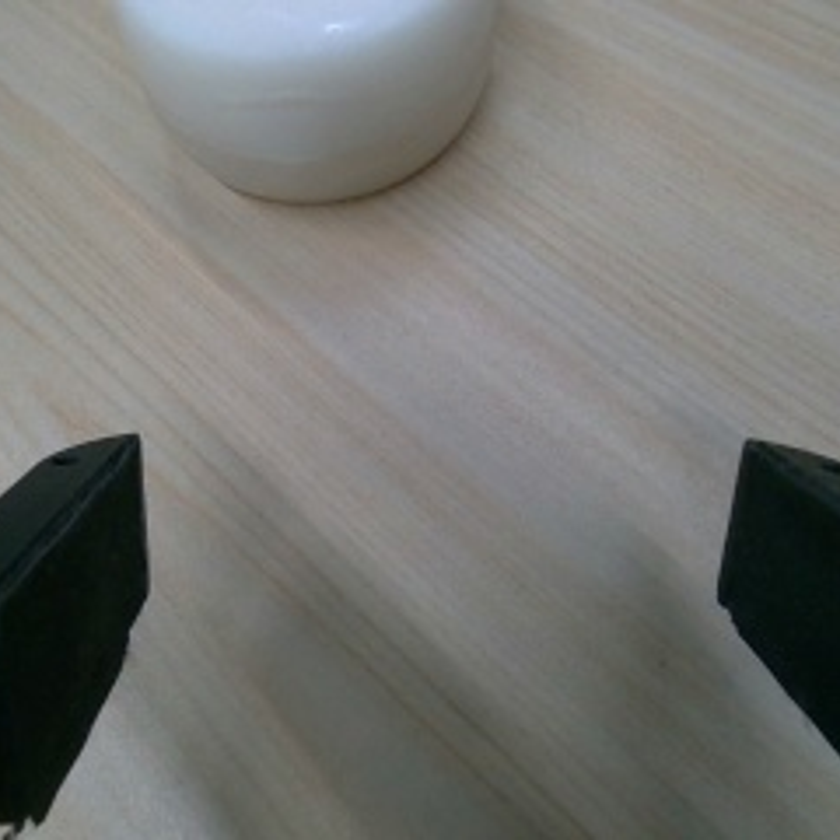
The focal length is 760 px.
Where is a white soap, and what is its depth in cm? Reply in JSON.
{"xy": [313, 96], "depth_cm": 11.4}
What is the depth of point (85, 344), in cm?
13.9
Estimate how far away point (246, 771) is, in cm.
11.3
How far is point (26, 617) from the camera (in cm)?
6.5
